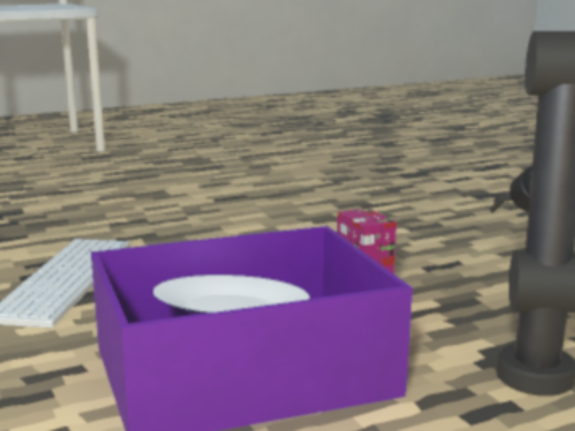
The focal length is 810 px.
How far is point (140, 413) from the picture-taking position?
3.364 ft

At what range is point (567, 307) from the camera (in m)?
1.148

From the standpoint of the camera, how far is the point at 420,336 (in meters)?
1.363

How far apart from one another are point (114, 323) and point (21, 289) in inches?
20.78

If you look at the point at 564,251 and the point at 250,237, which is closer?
the point at 564,251

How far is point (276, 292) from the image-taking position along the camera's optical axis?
1255 mm

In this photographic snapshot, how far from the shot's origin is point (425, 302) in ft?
4.932

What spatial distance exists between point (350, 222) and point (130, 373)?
0.589m

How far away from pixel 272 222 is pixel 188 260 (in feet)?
2.226

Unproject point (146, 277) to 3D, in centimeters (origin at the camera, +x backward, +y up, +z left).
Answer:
(-128.8, -10.0, 22.6)

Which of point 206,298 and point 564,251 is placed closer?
point 564,251

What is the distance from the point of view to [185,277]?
50.09 inches

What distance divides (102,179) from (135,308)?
1150 millimetres

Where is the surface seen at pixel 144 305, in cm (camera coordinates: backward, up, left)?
(-130.0, -14.5, 23.1)

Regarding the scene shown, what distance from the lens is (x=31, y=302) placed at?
1447 mm

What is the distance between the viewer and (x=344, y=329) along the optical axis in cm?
109.8
